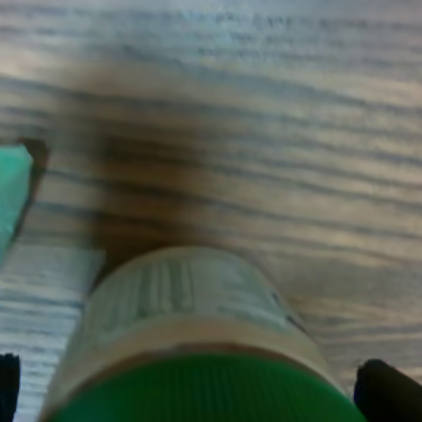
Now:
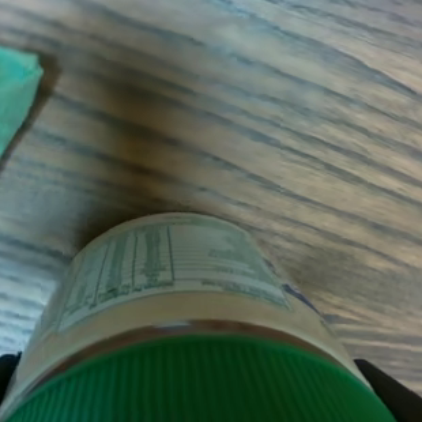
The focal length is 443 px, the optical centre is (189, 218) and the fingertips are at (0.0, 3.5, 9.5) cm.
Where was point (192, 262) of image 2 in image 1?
[182, 293]
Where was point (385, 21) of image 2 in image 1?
[324, 48]
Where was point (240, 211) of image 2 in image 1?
[228, 237]
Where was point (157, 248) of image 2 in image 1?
[150, 285]
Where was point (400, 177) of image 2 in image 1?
[371, 181]
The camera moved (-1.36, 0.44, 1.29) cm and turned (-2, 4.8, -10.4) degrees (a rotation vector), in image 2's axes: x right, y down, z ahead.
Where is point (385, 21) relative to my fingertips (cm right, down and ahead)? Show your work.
Match in image 1: (324, 48)
Lens distortion: small
With the camera's turn undone = (324, 48) rotated by (2, -4.8, 10.4) degrees = (315, 58)
Disparity in x = 315 - 385 = -70 px
Pixels from centre = 315 - 189 = 126 px
Depth = (focal length * move right - pixels from centre * move ahead) / disparity = (443 * (-1.36) - 126 * 1.29) / (-70) = (-602.48 - 162.54) / (-70) = -765.02 / (-70) = 10.9 cm
Right of the camera = (x - centre x) * depth / focal length = (385 - 189) * 10.9 / 443 = 4.8 cm
Down from the camera = (y - centre y) * depth / focal length = (21 - 218) * 10.9 / 443 = -4.8 cm
From the fingertips = (right, down, depth) - fingertips = (4.8, -4.8, 10.9) - (0.0, 3.5, 9.5) = (4.8, -8.3, 1.4) cm
Between the fingers? no
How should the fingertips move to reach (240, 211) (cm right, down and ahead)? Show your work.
Match in image 1: (228, 237)
Lens distortion: small
With the camera's turn undone = (228, 237) rotated by (2, -4.8, 10.4) degrees = (188, 225)
Disparity in x = 188 - 240 = -52 px
Pixels from centre = 188 - 189 = -1 px
Depth = (focal length * move right - pixels from centre * move ahead) / disparity = (443 * (-1.36) - (-1) * 1.29) / (-52) = (-602.48 - (-1.29)) / (-52) = -601.19 / (-52) = 11.6 cm
Right of the camera = (x - centre x) * depth / focal length = (240 - 189) * 11.6 / 443 = 1.3 cm
Down from the camera = (y - centre y) * depth / focal length = (211 - 218) * 11.6 / 443 = -0.2 cm
From the fingertips = (right, down, depth) - fingertips = (1.3, -0.2, 11.6) - (0.0, 3.5, 9.5) = (1.3, -3.7, 2.1) cm
Between the fingers? no
